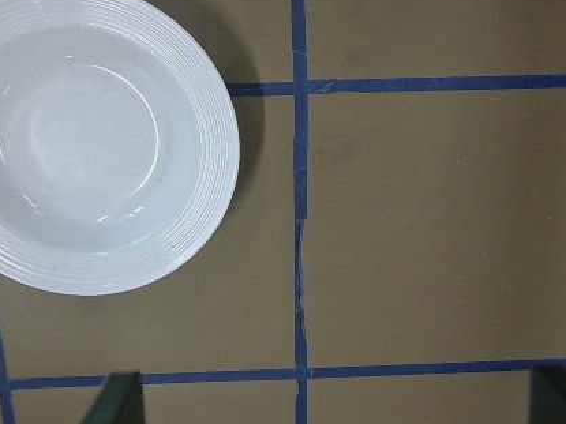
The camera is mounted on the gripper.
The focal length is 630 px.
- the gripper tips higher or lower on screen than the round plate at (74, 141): lower
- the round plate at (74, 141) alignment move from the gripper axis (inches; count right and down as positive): [-6.5, -1.3]
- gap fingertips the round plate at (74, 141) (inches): 13.7
